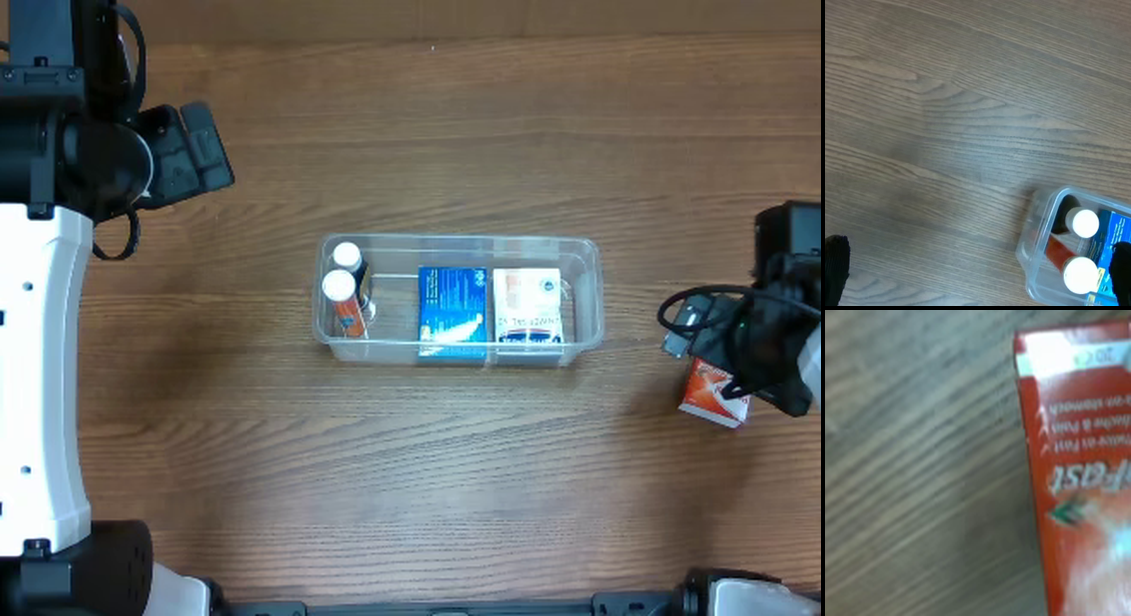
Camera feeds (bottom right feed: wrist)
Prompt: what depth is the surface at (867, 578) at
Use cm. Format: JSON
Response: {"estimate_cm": 21.3}

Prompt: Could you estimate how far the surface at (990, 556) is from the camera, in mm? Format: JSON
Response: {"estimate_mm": 206}

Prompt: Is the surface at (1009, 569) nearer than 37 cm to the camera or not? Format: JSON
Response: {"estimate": true}

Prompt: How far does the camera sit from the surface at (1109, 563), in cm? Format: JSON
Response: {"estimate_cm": 16.6}

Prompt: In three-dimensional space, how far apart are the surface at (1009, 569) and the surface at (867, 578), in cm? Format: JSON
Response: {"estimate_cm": 4.9}

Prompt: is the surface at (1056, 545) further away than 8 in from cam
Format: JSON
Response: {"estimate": false}

